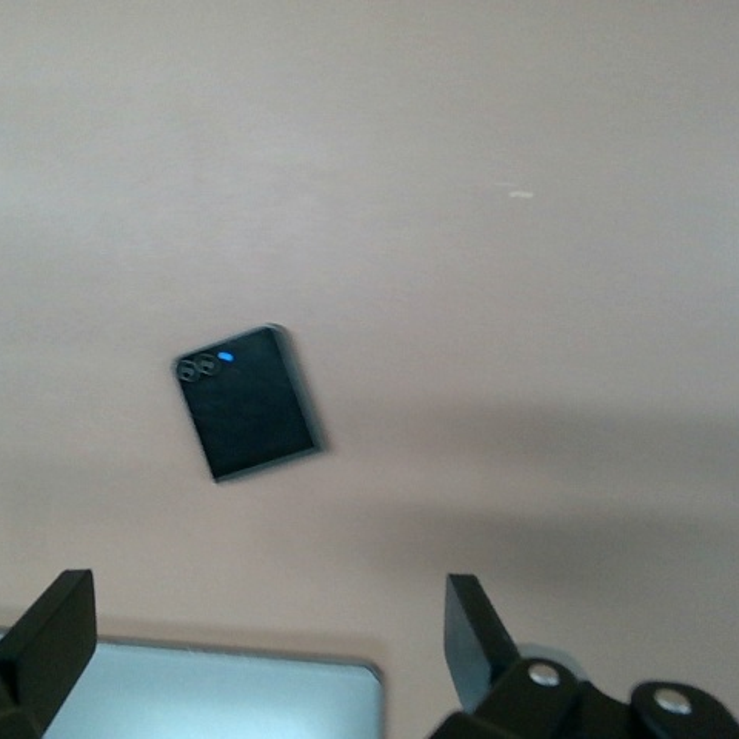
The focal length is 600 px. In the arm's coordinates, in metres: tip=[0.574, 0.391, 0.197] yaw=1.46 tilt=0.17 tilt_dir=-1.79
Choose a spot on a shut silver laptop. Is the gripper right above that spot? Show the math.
Shut silver laptop: at (157, 695)
Where the gripper would land: (350, 438)
Error right in the image ≈ -0.128 m
Error up in the image ≈ -0.175 m
Image right, in the arm's axes = (cos(yaw), sin(yaw)) = (cos(1.46), sin(1.46)) = (0.111, 0.994)
Image up, in the arm's axes = (-sin(yaw), cos(yaw)) = (-0.994, 0.111)
Move = error right × image right + error up × image up = -0.128 × (0.111, 0.994) + (-0.175) × (-0.994, 0.111) = (0.160, -0.147) m
Target = tip + move = (0.574, 0.391) + (0.160, -0.147) = (0.734, 0.244) m
Distance to move = √(0.160² + (-0.147)²) = 0.217 m
Lined up (within 0.02 m)? 0.217 ≥ 0.02, so no
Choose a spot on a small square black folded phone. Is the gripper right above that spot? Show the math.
Small square black folded phone: at (245, 402)
Where the gripper would land: (350, 438)
Error right in the image ≈ -0.064 m
Error up in the image ≈ 0.022 m
Image right, in the arm's axes = (cos(yaw), sin(yaw)) = (cos(1.46), sin(1.46)) = (0.111, 0.994)
Image up, in the arm's axes = (-sin(yaw), cos(yaw)) = (-0.994, 0.111)
Move = error right × image right + error up × image up = -0.064 × (0.111, 0.994) + 0.022 × (-0.994, 0.111) = (-0.029, -0.061) m
Target = tip + move = (0.574, 0.391) + (-0.029, -0.061) = (0.545, 0.330) m
Distance to move = √((-0.029)² + (-0.061)²) = 0.068 m
Lined up (within 0.02 m)? 0.068 ≥ 0.02, so no
